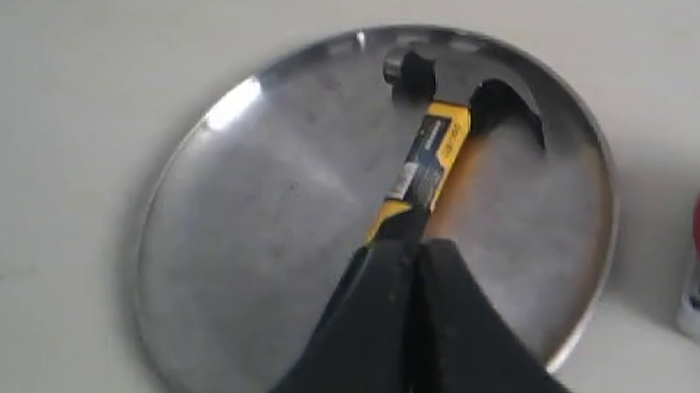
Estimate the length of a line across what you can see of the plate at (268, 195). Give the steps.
True size ≈ 26.2 cm
Opposite edges: (137, 253), (612, 174)
Apparent size = √((612 − 137)² + (253 − 174)²) = 482 px
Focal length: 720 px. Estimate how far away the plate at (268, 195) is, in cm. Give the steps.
Distance from the camera = focal length × true size / apparent size = 720 × 26.2 / 482 = 39.1 cm
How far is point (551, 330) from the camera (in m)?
0.326
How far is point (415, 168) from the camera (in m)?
0.381
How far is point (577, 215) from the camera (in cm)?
36.0
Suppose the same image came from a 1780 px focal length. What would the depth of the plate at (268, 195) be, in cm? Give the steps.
Distance from the camera = focal length × true size / apparent size = 1780 × 26.2 / 482 = 96.8 cm
